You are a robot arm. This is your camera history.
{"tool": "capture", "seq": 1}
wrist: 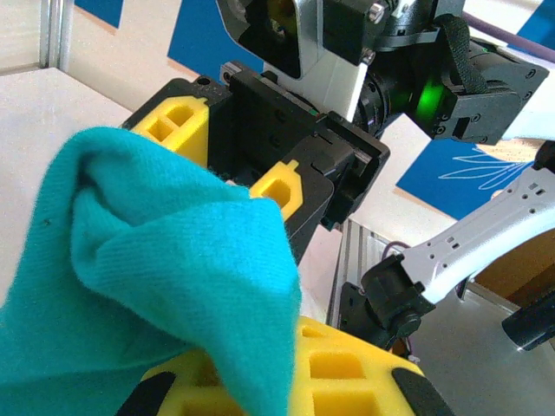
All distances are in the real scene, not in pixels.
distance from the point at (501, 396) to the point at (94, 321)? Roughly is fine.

70 cm.

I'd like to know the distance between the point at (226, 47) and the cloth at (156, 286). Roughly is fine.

68 cm.

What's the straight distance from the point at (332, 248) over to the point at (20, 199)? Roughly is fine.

50 cm.

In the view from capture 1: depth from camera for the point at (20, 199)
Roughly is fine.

44 cm.

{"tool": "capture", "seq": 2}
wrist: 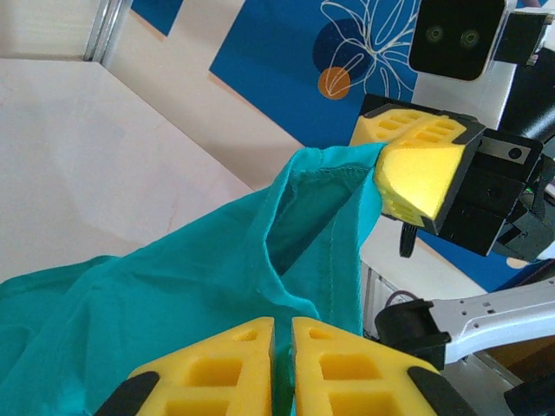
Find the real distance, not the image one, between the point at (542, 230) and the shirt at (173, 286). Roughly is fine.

28 cm.

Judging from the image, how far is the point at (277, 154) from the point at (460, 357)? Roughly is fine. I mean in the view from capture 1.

61 cm.

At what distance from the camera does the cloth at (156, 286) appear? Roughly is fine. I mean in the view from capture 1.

6 cm.

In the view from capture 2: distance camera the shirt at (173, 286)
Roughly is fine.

14 cm.

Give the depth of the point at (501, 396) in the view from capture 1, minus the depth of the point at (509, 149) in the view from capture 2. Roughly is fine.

38 cm.

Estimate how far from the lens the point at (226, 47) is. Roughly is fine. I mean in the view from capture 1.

65 cm.

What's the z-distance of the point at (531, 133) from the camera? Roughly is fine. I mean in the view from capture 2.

23 cm.

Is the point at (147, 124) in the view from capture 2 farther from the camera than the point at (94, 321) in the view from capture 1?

Yes.

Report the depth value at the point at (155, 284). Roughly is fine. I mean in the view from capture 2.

15 cm.

